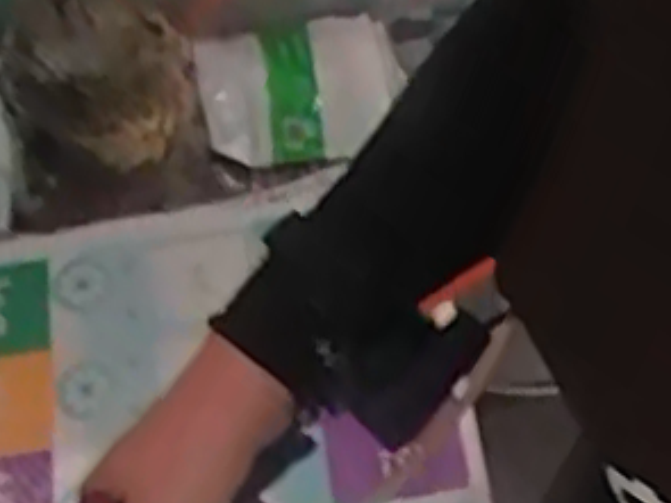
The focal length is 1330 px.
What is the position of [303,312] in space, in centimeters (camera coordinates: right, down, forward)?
(-1.4, 2.7, 59.4)

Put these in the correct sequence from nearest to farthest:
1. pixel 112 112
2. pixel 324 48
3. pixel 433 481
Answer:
pixel 433 481 → pixel 112 112 → pixel 324 48

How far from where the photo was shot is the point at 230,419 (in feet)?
1.910

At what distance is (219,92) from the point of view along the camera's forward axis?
40.00 inches

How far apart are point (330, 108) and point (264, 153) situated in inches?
2.39

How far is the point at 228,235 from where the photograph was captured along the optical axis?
3.153 feet

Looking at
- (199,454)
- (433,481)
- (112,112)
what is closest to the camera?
(199,454)

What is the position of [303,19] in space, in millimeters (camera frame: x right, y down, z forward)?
(-25, -181, 1043)

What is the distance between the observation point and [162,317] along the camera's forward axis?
3.087 feet

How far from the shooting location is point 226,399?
579 mm

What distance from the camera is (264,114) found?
40.11 inches

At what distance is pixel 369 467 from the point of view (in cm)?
83.9

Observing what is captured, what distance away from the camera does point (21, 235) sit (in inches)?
38.96

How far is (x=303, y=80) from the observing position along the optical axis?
104.1cm

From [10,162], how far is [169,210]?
133mm

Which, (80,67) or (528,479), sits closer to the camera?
(528,479)

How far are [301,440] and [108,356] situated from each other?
31.9 cm

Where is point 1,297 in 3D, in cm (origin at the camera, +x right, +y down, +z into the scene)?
(-23.7, 3.2, 95.9)

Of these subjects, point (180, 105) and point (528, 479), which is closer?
point (528, 479)

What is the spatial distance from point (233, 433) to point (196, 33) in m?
0.500

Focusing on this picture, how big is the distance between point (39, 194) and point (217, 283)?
169 mm

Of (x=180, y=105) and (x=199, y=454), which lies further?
(x=180, y=105)

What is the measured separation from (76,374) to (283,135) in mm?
236
